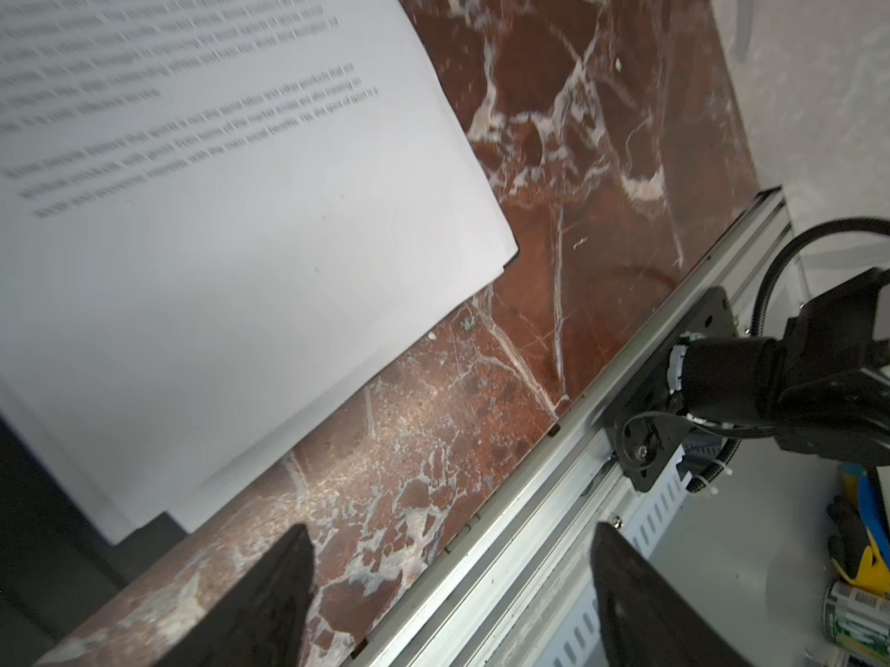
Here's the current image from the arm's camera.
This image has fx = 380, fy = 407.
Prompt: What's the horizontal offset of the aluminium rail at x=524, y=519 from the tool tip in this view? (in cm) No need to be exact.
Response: right 5

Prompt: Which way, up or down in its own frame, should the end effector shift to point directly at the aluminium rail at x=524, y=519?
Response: down

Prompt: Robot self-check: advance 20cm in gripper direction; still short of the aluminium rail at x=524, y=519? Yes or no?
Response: No.

